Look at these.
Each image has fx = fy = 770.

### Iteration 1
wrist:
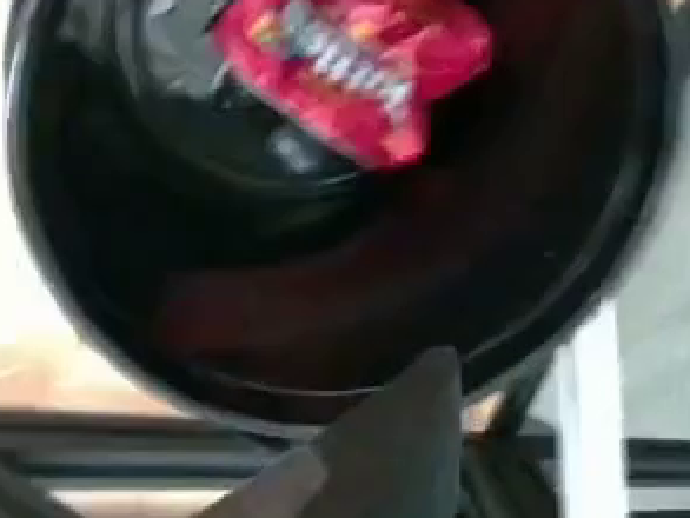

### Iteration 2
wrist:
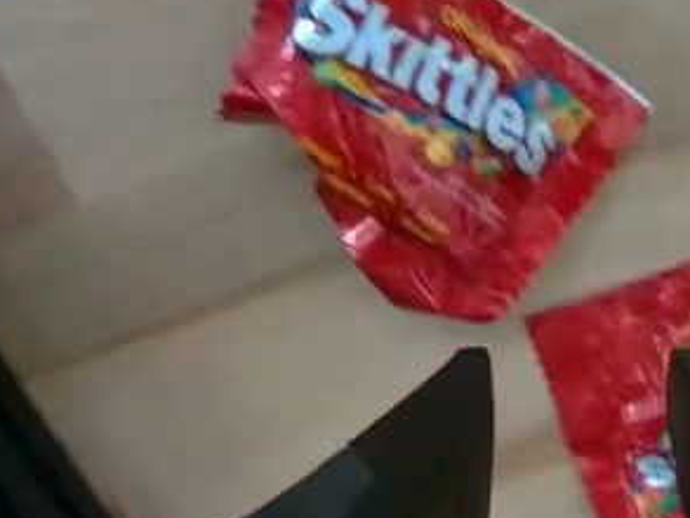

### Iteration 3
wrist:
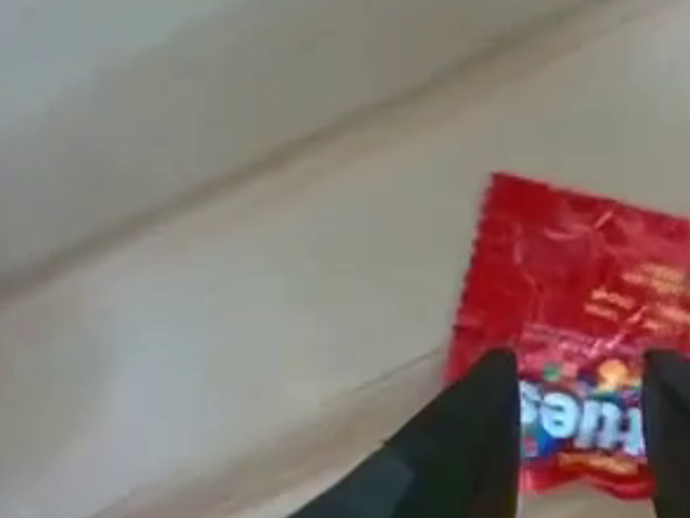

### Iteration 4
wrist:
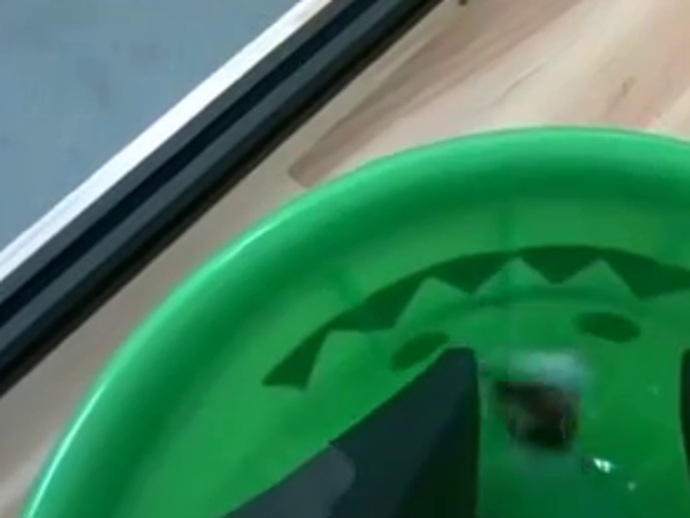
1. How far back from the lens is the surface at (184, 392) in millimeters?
135 mm.
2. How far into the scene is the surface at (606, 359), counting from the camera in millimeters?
187 mm.
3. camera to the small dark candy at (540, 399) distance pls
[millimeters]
200 mm.
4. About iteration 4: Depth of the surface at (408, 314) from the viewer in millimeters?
164 mm.
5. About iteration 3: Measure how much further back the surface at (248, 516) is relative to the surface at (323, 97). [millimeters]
28 mm.
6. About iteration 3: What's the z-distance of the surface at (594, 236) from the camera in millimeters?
163 mm.
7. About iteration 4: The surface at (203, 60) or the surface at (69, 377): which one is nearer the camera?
The surface at (69, 377).
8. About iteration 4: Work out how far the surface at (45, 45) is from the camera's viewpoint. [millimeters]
1435 mm.
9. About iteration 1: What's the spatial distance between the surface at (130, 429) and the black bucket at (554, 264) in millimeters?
190 mm.
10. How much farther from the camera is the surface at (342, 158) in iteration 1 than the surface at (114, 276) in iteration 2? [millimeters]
89 mm.
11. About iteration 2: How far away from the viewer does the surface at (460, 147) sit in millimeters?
148 mm.
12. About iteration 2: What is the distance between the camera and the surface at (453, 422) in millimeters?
81 mm.
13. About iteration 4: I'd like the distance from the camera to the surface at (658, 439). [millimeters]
202 mm.
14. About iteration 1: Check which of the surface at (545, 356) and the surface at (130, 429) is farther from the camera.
The surface at (130, 429).
